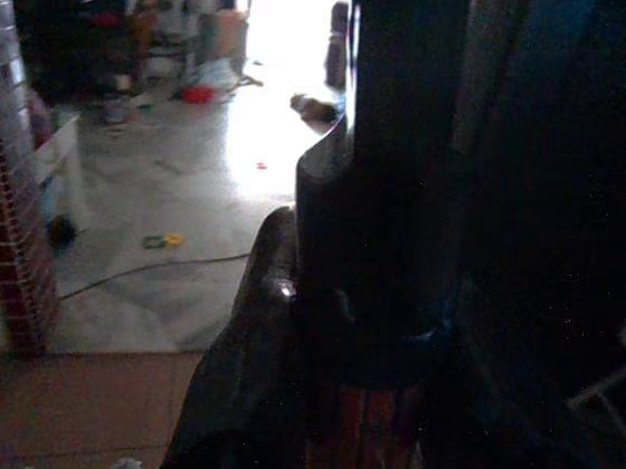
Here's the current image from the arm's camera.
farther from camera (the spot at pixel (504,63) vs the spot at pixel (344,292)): spot at pixel (504,63)
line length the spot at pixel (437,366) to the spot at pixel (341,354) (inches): 0.6
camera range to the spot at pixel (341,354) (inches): 2.5
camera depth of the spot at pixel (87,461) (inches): 35.8
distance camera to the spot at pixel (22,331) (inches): 41.9
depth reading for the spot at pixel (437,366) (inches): 2.6
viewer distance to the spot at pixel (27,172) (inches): 39.1
